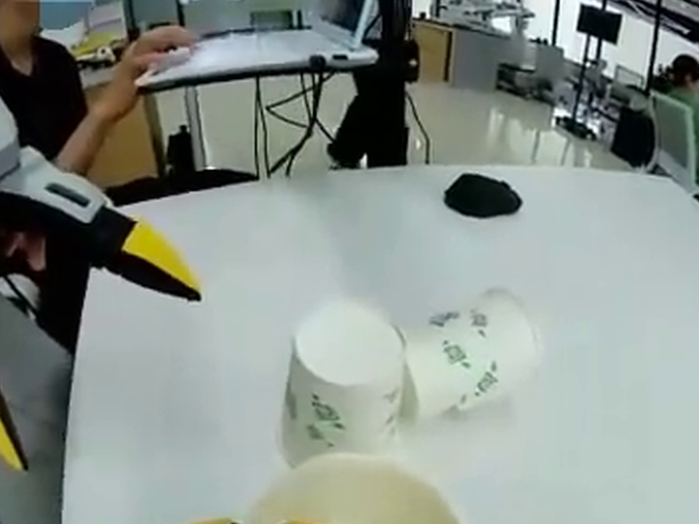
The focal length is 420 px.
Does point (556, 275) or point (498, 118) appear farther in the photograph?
point (498, 118)

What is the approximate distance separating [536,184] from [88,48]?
2.048m

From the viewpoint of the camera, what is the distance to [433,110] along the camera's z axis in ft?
11.658

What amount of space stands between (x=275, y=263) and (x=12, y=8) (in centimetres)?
63.9

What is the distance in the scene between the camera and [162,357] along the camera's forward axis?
274 mm

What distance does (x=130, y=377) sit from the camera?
256 millimetres

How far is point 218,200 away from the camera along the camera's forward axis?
46.5 centimetres

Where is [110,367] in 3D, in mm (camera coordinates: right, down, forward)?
(-171, 74, 260)

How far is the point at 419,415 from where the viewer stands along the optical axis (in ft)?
0.764

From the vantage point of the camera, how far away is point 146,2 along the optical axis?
4280mm

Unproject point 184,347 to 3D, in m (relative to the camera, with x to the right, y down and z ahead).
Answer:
(-0.120, 0.062, 0.285)

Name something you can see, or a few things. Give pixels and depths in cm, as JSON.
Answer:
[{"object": "upside-down cup", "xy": [337, 381], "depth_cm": 17.6}]

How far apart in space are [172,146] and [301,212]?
1817mm

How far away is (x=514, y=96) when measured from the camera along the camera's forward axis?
4.683 m

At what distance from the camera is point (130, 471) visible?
20.0 cm

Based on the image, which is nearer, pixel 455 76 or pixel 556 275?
pixel 556 275

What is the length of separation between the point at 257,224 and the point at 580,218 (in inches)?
17.14

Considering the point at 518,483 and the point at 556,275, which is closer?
the point at 518,483
